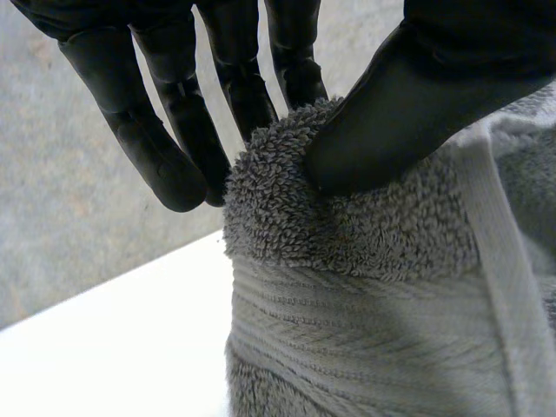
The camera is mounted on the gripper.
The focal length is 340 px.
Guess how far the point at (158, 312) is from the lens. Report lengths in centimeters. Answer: About 47.6 centimeters from the camera.
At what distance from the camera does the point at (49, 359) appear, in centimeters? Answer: Somewhere near 44.6 centimeters.
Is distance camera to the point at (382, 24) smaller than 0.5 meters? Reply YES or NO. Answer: NO
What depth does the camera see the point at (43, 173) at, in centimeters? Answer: Approximately 57.2 centimeters.
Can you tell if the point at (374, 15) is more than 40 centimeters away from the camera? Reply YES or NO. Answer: YES
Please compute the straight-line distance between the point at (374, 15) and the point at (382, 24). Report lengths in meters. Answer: I'd say 0.027 meters.
